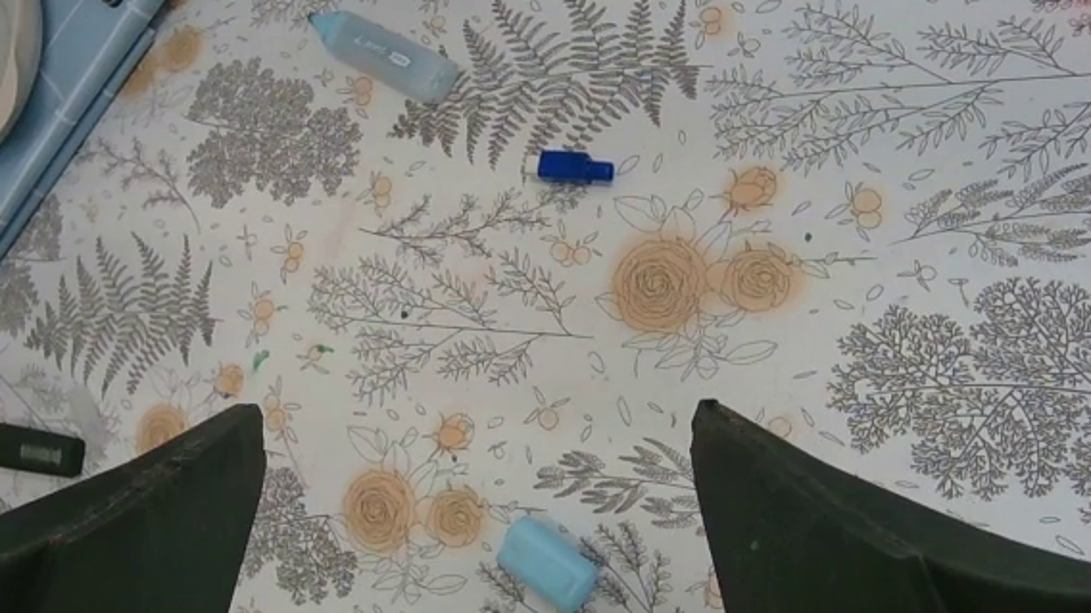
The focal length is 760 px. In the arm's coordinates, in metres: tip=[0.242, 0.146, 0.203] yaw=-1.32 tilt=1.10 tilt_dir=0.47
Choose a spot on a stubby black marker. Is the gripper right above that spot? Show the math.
Stubby black marker: pixel (8, 446)
Where the gripper would land: (660, 444)
Error right in the picture ≈ -0.388 m
Error up in the picture ≈ -0.001 m
Picture right, in the arm's axes = (cos(yaw), sin(yaw)) = (cos(-1.32), sin(-1.32)) = (0.248, -0.969)
Picture up, in the arm's axes = (-sin(yaw), cos(yaw)) = (0.969, 0.248)
Move = error right × picture right + error up × picture up = -0.388 × (0.248, -0.969) + (-0.001) × (0.969, 0.248) = (-0.097, 0.376) m
Goal = tip + move = (0.242, 0.146) + (-0.097, 0.376) = (0.145, 0.522) m
Length of the move = √((-0.097)² + 0.376²) = 0.388 m
Lined up (within 0.02 m)? 0.388 ≥ 0.02, so no
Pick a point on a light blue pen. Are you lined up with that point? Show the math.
Light blue pen: pixel (379, 52)
Where the gripper would land: (660, 444)
Error right in the picture ≈ -0.132 m
Error up in the picture ≈ 0.199 m
Picture right, in the arm's axes = (cos(yaw), sin(yaw)) = (cos(-1.32), sin(-1.32)) = (0.248, -0.969)
Picture up, in the arm's axes = (-sin(yaw), cos(yaw)) = (0.969, 0.248)
Move = error right × picture right + error up × picture up = -0.132 × (0.248, -0.969) + 0.199 × (0.969, 0.248) = (0.160, 0.177) m
Goal = tip + move = (0.242, 0.146) + (0.160, 0.177) = (0.402, 0.323) m
Length of the move = √(0.160² + 0.177²) = 0.239 m
Lined up (within 0.02 m)? 0.239 ≥ 0.02, so no
